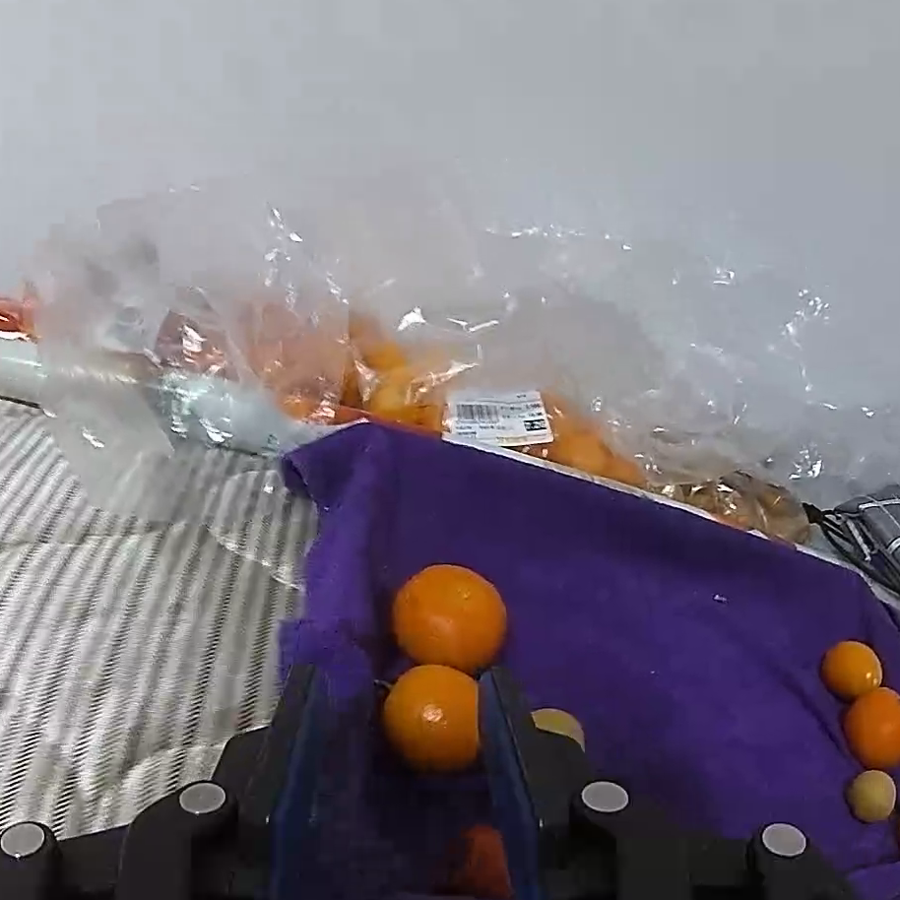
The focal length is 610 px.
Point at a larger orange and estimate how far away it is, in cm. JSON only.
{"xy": [447, 616], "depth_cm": 19.3}
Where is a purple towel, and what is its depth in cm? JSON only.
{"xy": [682, 634], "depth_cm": 26.4}
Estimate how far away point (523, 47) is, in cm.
29.0
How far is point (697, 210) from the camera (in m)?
0.35
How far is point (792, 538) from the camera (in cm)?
37.4
